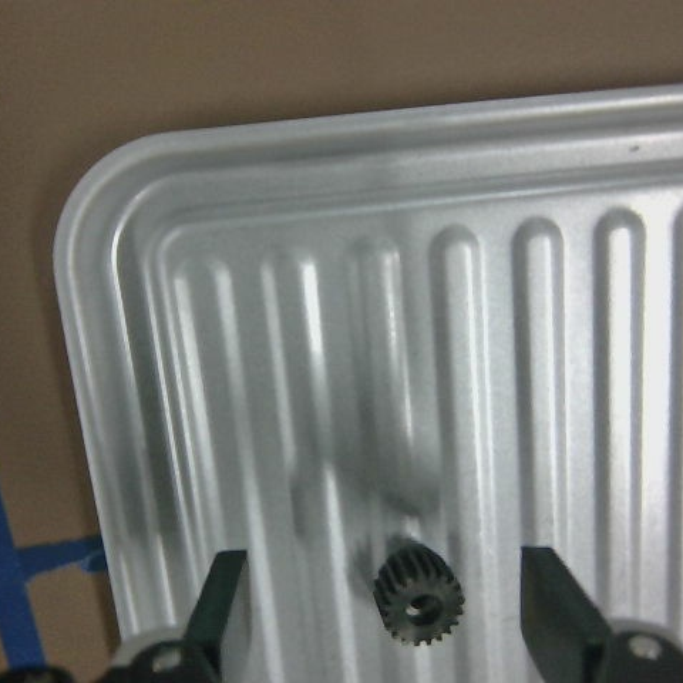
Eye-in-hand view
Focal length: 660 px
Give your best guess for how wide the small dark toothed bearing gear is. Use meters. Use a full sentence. Side to side, the width of the small dark toothed bearing gear is about 0.021 m.
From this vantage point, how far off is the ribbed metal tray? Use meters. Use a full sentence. Measured from the camera, the ribbed metal tray is 0.166 m away.
